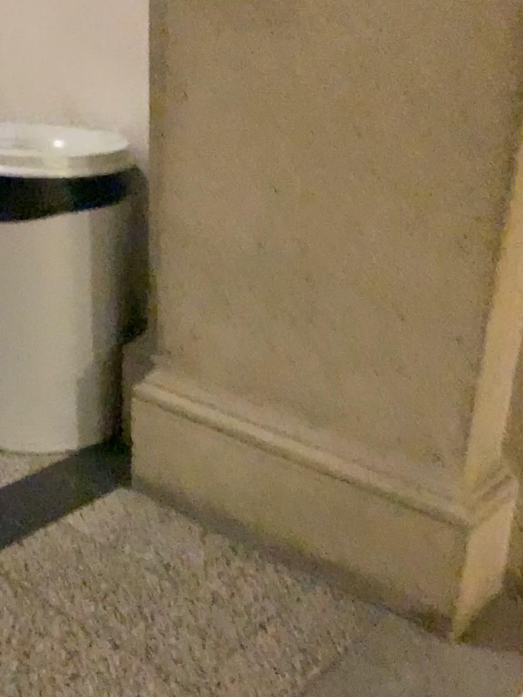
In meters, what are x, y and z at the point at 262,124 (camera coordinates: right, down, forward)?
(0.00, -0.41, 1.70)

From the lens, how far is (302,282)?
5.72ft

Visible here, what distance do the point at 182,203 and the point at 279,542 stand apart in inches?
28.1

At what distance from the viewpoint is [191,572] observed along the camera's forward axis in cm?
188

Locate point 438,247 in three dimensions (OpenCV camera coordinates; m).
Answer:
(0.29, -0.17, 1.56)

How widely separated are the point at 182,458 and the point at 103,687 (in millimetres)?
572

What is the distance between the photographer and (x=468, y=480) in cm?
164

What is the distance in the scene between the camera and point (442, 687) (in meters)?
1.61

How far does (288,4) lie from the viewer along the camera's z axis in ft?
5.25

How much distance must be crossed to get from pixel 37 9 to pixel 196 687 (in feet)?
5.76

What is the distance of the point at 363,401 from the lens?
173 cm

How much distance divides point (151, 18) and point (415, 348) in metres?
0.92

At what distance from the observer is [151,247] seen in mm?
2105

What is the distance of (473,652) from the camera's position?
5.60ft

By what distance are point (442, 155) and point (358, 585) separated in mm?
842

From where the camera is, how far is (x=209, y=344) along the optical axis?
1.93 metres

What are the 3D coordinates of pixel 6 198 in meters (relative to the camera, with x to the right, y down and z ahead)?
(-0.56, -0.33, 2.03)
